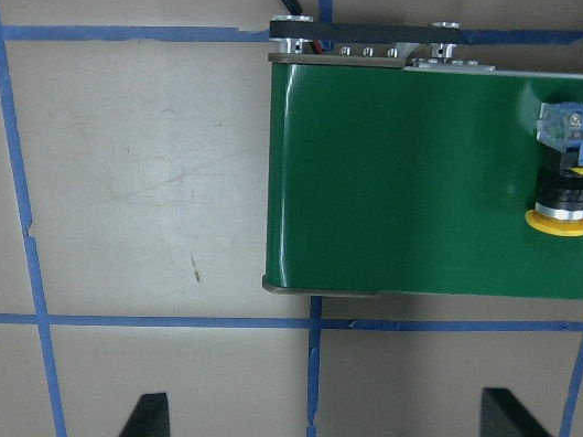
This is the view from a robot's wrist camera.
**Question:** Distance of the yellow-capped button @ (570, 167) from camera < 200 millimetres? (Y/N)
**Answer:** N

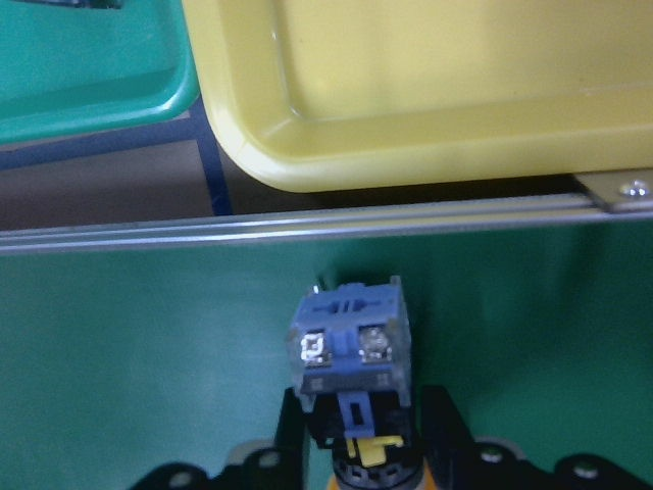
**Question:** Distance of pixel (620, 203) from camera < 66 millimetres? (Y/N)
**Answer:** N

